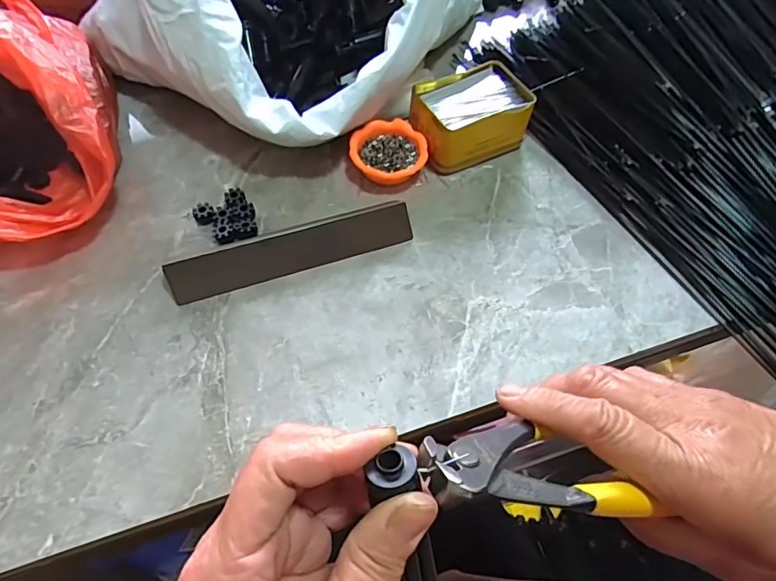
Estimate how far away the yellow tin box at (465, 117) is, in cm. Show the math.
Opposite edges: (416, 130), (532, 92)
Physical size ≈ 12.7 cm
Size in pixels = √((532 − 416)² + (130 − 92)²) = 122 px
Focal length ≈ 500 px
Depth = focal length × physical size / size in pixels = 500 × 12.7 / 122 = 52.0 cm
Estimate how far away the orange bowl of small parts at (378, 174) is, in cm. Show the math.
Opposite edges: (348, 153), (428, 153)
Physical size ≈ 8.1 cm
Size in pixels = 428 − 348 = 80 px
Depth = focal length × physical size / size in pixels = 500 × 8.1 / 80 = 50.6 cm
